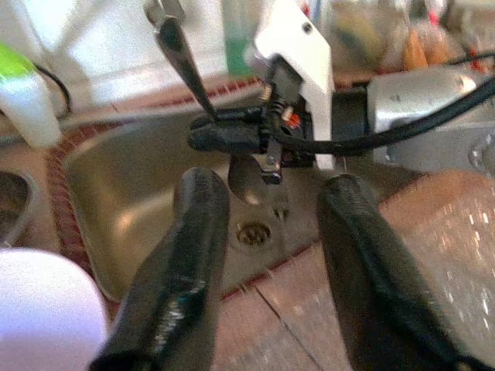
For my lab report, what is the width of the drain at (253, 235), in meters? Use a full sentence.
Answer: For the drain at (253, 235), the width is 0.051 meters.
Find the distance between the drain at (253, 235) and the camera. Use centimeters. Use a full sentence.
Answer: From where the picture was taken, the drain at (253, 235) is about 46.7 centimeters away.
